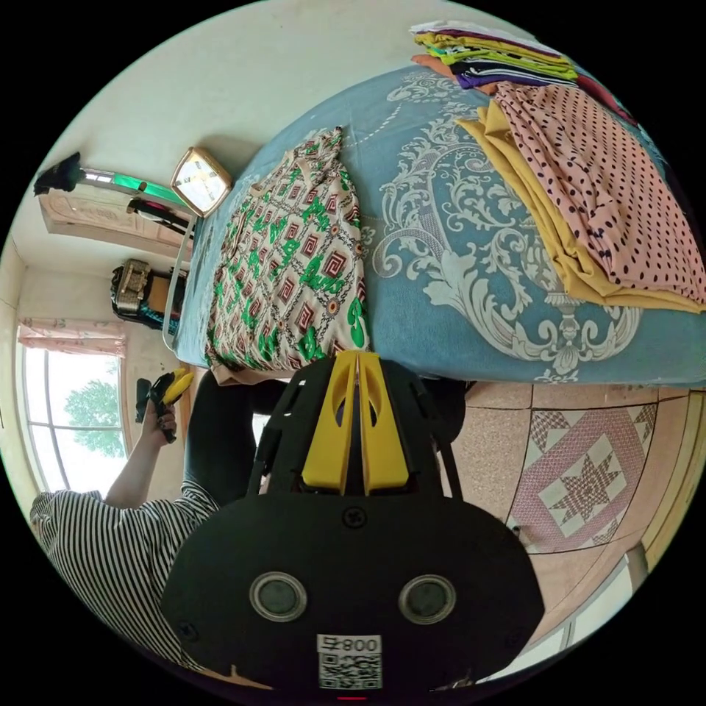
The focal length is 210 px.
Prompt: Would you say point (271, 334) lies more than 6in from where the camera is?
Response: yep

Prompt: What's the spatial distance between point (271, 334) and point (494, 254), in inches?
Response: 15.2

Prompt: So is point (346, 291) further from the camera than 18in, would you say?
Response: nope

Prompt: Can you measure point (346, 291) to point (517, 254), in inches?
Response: 9.3

